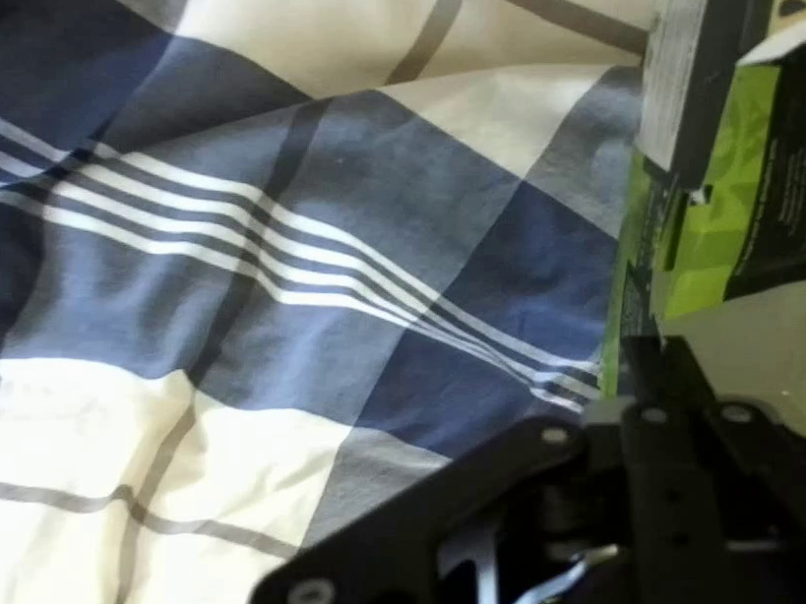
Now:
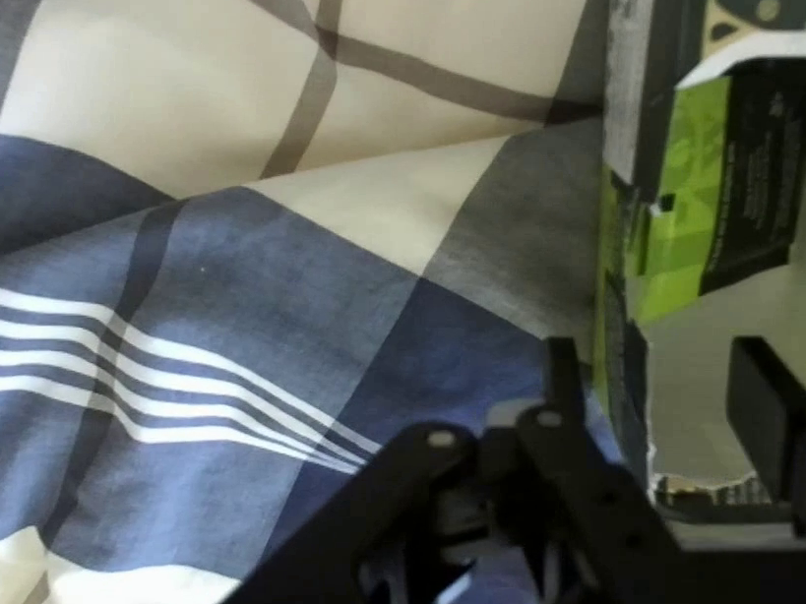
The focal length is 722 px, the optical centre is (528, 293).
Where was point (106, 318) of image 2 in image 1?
[256, 197]
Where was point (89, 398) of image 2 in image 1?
[236, 264]
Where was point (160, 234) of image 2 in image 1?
[308, 129]
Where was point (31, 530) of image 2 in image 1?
[180, 373]
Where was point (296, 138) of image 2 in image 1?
[422, 50]
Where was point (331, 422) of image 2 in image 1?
[436, 297]
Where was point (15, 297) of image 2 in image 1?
[185, 175]
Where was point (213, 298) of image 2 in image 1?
[347, 187]
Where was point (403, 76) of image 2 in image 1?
[520, 1]
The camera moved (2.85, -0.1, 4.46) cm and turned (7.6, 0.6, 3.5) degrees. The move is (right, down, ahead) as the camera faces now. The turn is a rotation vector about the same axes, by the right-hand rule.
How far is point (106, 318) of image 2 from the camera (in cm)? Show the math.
Match in image 1: (256, 197)
Lens distortion: small
Corrected for the turn = (256, 197) rotated by (-7.6, -0.6, -3.5) degrees = (247, 310)
Shift in x = 247 - 106 = 141 px
Pixels from centre = 247 - 528 = -281 px
Depth = (focal length * move right - pixels from centre * move ahead) / shift = (722 * 2.85 - (-281) * 4.46) / 141 = (2057.7 - (-1253.26)) / 141 = 3310.96 / 141 = 23.5 cm
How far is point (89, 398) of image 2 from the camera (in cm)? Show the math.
Match in image 1: (236, 264)
Lens distortion: small
Corrected for the turn = (236, 264) rotated by (-7.6, -0.6, -3.5) degrees = (227, 378)
Shift in x = 227 - 89 = 138 px
Pixels from centre = 227 - 528 = -301 px
Depth = (focal length * move right - pixels from centre * move ahead) / shift = (722 * 2.85 - (-301) * 4.46) / 138 = (2057.7 - (-1342.46)) / 138 = 3400.16 / 138 = 24.6 cm
